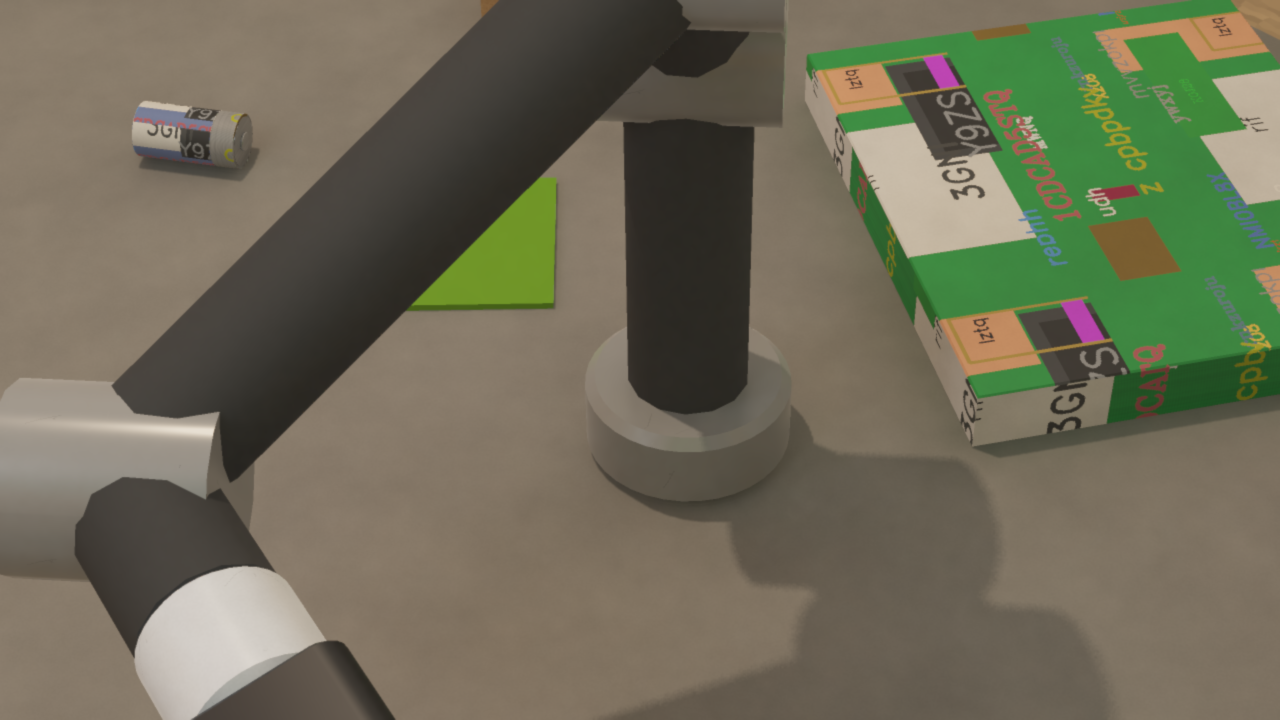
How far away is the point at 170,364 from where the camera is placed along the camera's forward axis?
711mm

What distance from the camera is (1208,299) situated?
971 mm

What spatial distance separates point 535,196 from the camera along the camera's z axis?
1.068 m

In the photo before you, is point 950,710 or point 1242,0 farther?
point 1242,0

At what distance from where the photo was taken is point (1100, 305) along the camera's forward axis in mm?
969

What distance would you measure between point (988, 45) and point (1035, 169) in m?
0.098

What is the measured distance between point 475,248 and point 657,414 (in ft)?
0.549

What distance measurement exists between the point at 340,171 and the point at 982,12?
548 millimetres

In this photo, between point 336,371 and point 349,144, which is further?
point 349,144

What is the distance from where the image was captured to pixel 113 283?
40.55 inches

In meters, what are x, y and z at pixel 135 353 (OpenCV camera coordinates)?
(-0.215, -0.003, 0.995)

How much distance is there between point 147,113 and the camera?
1082 millimetres

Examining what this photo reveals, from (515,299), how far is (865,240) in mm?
161

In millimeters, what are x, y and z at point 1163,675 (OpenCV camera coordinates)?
(192, 116, 856)

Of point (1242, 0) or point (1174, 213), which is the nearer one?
point (1174, 213)

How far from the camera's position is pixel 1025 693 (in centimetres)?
85.0

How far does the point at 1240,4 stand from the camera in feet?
8.185
